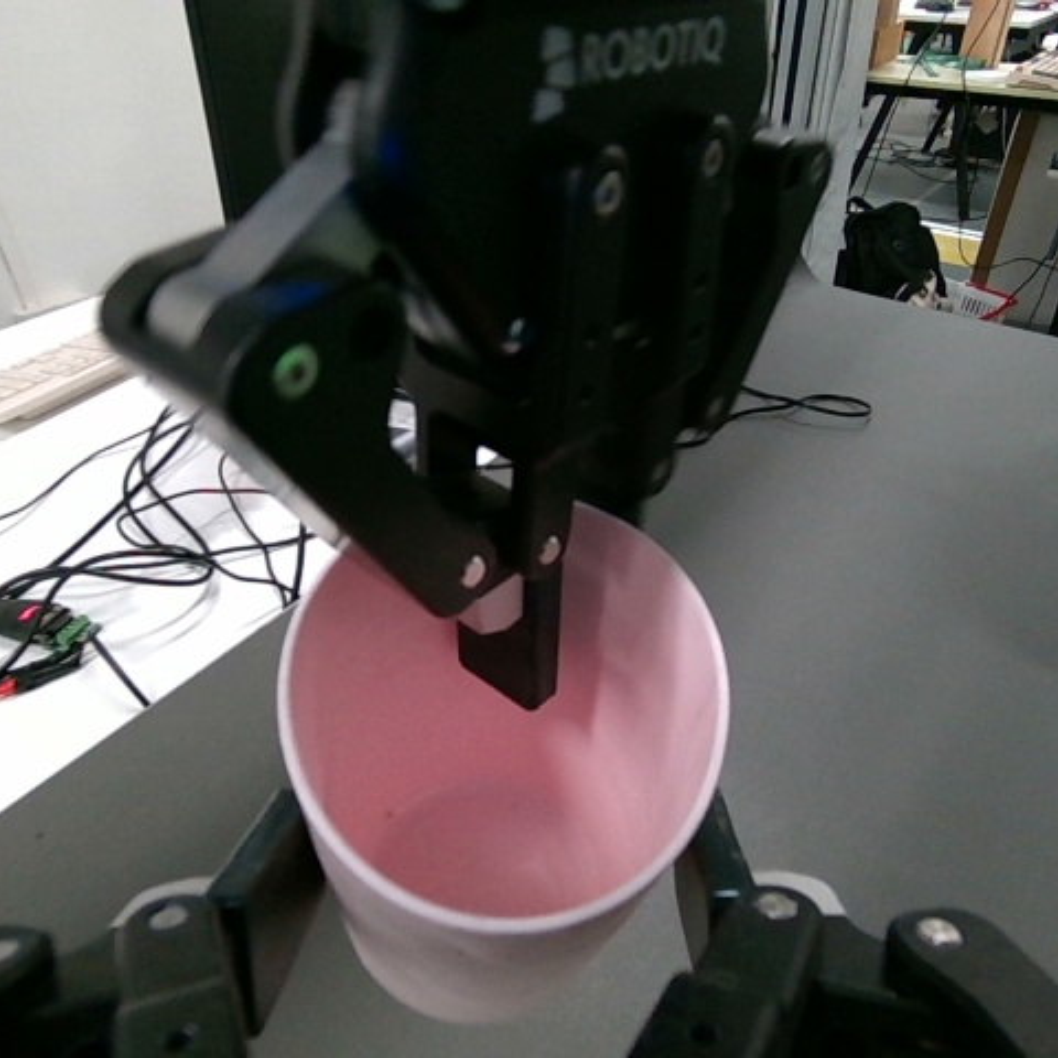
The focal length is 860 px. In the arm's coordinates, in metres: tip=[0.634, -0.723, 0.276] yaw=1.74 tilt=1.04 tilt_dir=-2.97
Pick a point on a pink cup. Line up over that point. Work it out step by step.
Pink cup: at (490, 836)
Spot straight below the gripper: (506, 928)
Error right in the picture: about -0.005 m
Error up in the picture: about 0.018 m
Picture right, in the arm's axes = (cos(yaw), sin(yaw)) = (cos(1.74), sin(1.74)) = (-0.168, 0.986)
Picture up, in the arm's axes = (-sin(yaw), cos(yaw)) = (-0.986, -0.168)
Move = error right * picture right + error up * picture up = -0.005 * (-0.168, 0.986) + 0.018 * (-0.986, -0.168) = (-0.017, -0.008) m
New position = tip + move = (0.634, -0.723) + (-0.017, -0.008) = (0.617, -0.731) m
Length of the move = sqrt((-0.017)^2 + (-0.008)^2) = 0.019 m
Lined up before moving (within 0.02 m)? 0.019 < 0.02, so yes
